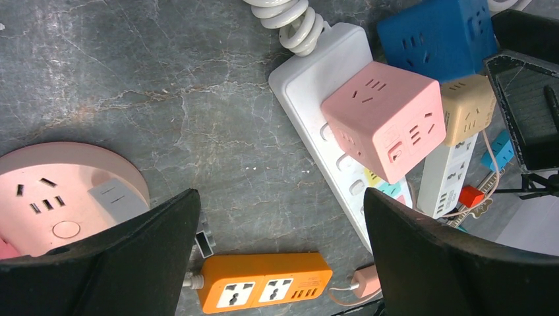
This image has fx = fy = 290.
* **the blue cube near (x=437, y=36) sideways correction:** 11 cm right
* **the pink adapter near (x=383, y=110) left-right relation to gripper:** Right
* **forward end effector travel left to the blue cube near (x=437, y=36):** 11 cm
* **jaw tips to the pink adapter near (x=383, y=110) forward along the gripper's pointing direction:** 6 cm
